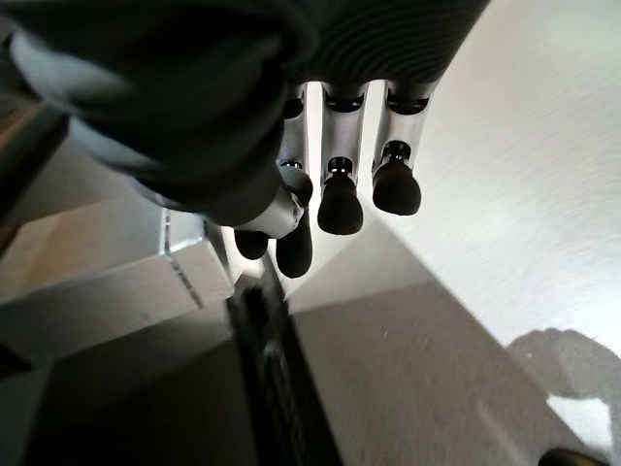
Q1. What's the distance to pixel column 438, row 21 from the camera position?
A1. 6.8 centimetres.

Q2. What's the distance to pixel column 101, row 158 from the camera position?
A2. 6.5 centimetres.

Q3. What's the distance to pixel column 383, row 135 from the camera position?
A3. 13.3 centimetres.

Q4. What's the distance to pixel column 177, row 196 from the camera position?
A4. 7.8 centimetres.

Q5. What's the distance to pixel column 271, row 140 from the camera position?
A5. 7.5 centimetres.

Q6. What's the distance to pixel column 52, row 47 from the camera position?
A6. 5.2 centimetres.

